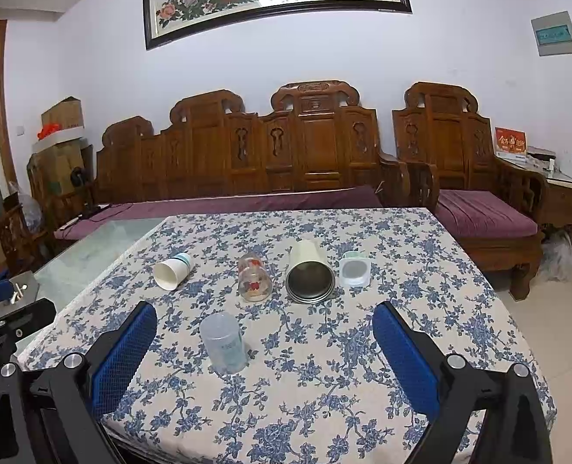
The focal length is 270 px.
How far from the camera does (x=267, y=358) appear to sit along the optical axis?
14.94 inches

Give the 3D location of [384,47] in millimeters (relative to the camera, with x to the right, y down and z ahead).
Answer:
(623, -1110, 1260)

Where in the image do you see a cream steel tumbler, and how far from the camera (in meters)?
[310,274], 0.500 meters

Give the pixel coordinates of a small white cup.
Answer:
(354, 270)

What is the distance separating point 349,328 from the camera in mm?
422

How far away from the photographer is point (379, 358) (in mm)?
355

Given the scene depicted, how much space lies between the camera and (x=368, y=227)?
0.773 meters

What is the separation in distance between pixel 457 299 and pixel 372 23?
5.296 ft

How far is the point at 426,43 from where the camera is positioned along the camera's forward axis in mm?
1190

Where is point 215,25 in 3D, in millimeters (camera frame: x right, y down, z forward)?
(-428, -1349, 1311)

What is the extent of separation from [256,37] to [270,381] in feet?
5.736

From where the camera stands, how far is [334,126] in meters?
1.456

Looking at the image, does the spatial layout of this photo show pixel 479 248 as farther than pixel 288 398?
Yes

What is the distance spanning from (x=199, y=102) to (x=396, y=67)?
126.7cm

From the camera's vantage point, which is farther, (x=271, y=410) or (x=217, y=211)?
(x=217, y=211)

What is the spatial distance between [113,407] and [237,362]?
313 mm

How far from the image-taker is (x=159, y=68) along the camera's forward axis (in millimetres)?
1478

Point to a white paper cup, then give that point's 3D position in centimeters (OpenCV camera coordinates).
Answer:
(173, 271), at (-24.1, 8.6, 53.4)

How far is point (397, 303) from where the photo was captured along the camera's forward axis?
46.0cm

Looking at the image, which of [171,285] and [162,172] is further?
[162,172]
